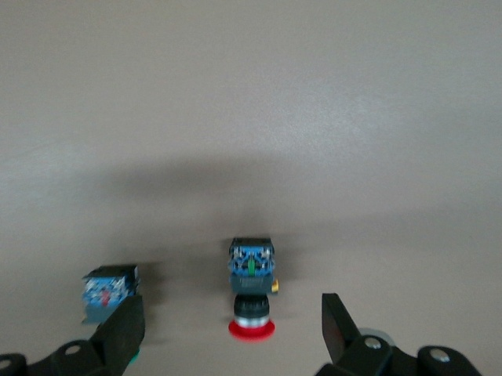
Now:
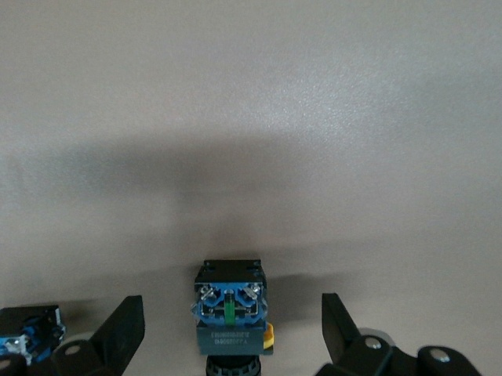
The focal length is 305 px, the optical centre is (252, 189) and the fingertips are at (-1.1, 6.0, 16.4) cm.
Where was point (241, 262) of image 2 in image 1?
[259, 239]
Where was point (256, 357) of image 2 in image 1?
[267, 298]
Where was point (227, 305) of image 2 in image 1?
[250, 262]
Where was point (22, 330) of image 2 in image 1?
[122, 274]
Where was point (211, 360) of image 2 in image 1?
[238, 298]
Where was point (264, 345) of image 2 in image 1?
[272, 289]
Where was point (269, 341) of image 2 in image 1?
[275, 287]
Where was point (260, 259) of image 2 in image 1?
[270, 238]
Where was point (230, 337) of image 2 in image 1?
[251, 282]
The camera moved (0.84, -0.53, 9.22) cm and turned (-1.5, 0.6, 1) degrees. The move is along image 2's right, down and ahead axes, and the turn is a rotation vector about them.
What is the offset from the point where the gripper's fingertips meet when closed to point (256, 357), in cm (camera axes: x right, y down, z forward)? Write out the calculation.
Same point in image 1: (267, 298)
Lens distortion: small
Corrected for the turn = (267, 298) rotated by (1.5, -0.6, -1) degrees = (265, 289)
Parallax in y = 289 - 357 = -68 px
Pixels from centre = 289 - 189 = 100 px
Depth = (focal length × move down - pixels from centre × move ahead) / parallax = (305 × (-0.53) - 100 × 9.22) / (-68) = (-161.65 - 922) / (-68) = -1083.65 / (-68) = 15.9 cm
Right of the camera = (x - centre x) × depth / focal length = (256 - 252) × 15.9 / 305 = 0.2 cm
Down from the camera = (y - centre y) × depth / focal length = (357 - 189) × 15.9 / 305 = 8.8 cm
Offset = (right, down, depth) - fingertips = (0.2, 8.8, 15.9) - (-1.1, 6.0, 16.4) = (1.3, 2.8, -0.5) cm
Would closing now pinch that exact spot? no
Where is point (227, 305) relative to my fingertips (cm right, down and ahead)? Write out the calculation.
Same point in image 1: (250, 262)
Lens distortion: small
Corrected for the turn = (250, 262) rotated by (1.5, -0.6, -1) degrees = (248, 254)
Parallax in y = 254 - 305 = -51 px
Pixels from centre = 254 - 189 = 65 px
Depth = (focal length × move down - pixels from centre × move ahead) / parallax = (305 × (-0.53) - 65 × 9.22) / (-51) = (-161.65 - 599.3) / (-51) = -760.95 / (-51) = 14.9 cm
Right of the camera = (x - centre x) × depth / focal length = (227 - 252) × 14.9 / 305 = -1.2 cm
Down from the camera = (y - centre y) × depth / focal length = (305 - 189) × 14.9 / 305 = 5.7 cm
Offset = (right, down, depth) - fingertips = (-1.2, 5.7, 14.9) - (-1.1, 6.0, 16.4) = (-0.1, -0.3, -1.5) cm
Would closing now pinch that exact spot? yes
